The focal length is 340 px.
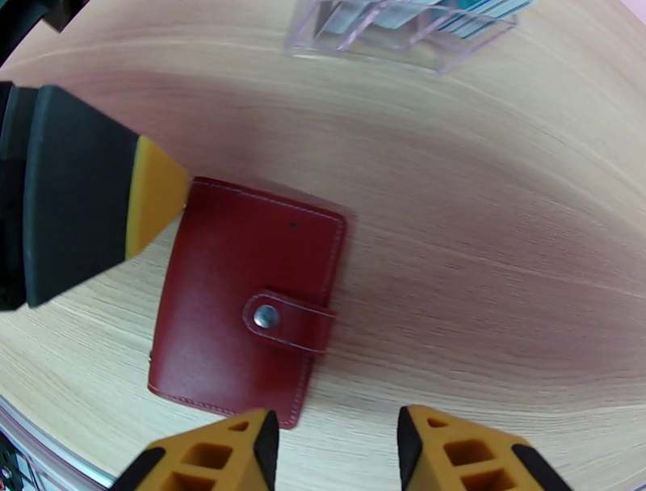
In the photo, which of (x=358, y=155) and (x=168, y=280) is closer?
(x=168, y=280)

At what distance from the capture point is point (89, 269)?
7.6 centimetres

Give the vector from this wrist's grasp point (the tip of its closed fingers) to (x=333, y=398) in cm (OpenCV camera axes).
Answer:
(-0.3, 2.2, 6.6)

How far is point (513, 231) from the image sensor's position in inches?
6.76

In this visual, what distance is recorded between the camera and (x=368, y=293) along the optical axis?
162 mm

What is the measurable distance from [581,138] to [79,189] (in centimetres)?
28.3

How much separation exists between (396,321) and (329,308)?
0.117 ft

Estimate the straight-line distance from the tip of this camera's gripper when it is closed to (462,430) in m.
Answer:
0.036

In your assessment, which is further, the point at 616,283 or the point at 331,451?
the point at 616,283

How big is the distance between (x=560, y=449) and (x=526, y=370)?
8.4cm

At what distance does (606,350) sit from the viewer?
0.172 metres

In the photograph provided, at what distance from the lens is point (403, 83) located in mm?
175

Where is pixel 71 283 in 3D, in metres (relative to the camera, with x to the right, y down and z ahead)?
(-0.073, 0.008, 0.071)

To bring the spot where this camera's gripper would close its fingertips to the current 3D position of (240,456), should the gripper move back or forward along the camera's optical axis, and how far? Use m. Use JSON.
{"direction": "back", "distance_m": 0.027}

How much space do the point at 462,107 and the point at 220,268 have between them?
160 millimetres

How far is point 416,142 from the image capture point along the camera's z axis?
0.172m

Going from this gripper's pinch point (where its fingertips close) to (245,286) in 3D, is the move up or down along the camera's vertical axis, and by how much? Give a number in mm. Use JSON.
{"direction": "up", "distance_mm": 35}

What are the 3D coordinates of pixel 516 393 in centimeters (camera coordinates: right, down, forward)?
(10.7, 8.2, 16.3)

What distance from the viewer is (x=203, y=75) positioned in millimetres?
166

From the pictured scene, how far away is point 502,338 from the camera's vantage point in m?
0.166

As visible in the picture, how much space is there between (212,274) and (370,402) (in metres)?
0.097

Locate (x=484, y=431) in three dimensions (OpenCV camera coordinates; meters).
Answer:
(0.037, 0.044, 0.068)

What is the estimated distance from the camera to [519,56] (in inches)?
7.35

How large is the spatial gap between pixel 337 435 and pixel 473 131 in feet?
0.598
